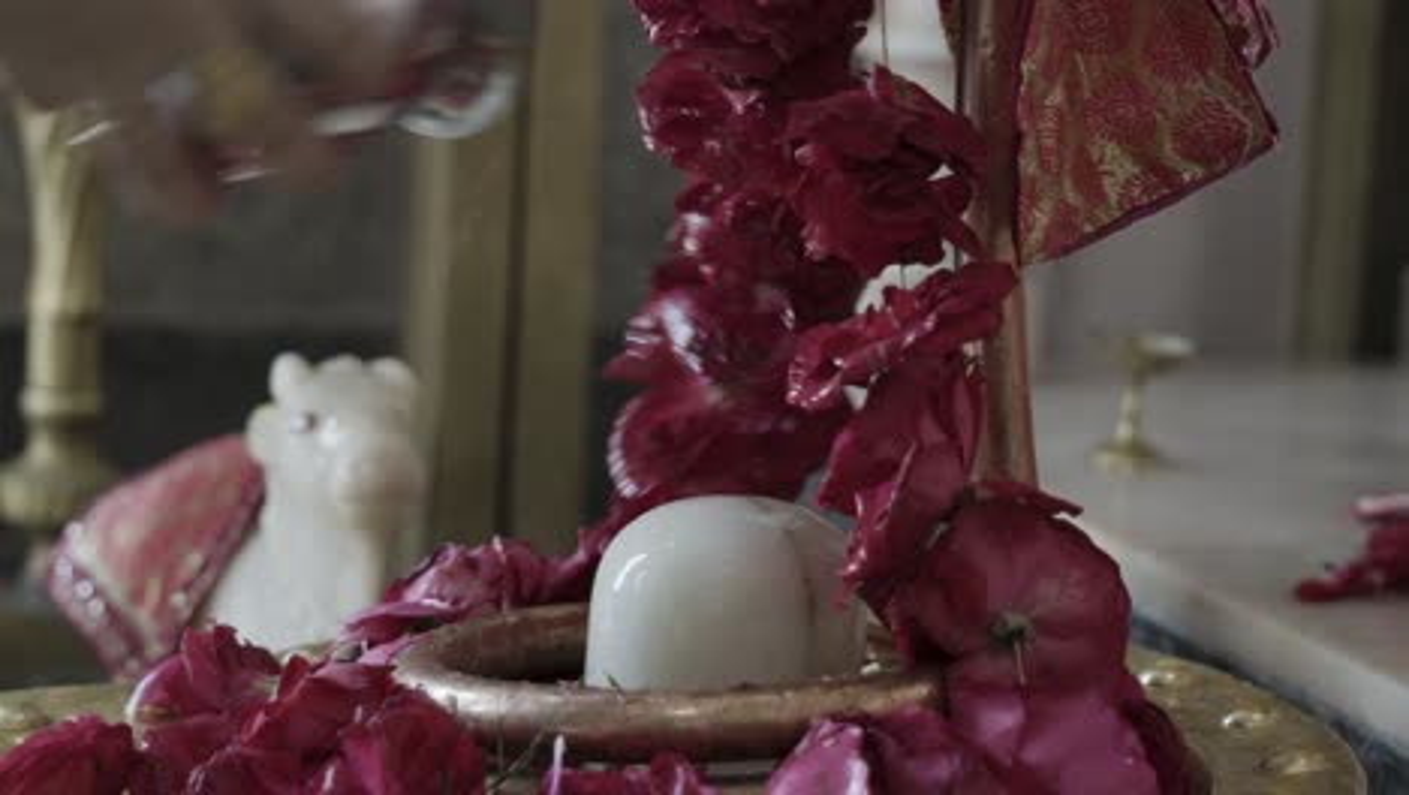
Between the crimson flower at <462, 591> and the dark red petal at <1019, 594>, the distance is 0.163 m.
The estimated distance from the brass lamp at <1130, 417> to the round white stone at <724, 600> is 0.847 m.
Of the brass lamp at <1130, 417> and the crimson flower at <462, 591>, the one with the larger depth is the brass lamp.
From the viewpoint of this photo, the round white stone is 0.836 m away.
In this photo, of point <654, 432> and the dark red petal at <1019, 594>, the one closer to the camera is the dark red petal at <1019, 594>.
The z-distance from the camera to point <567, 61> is 1.954 m.
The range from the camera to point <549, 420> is 2.025 m.
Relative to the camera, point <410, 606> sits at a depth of 0.903 m.
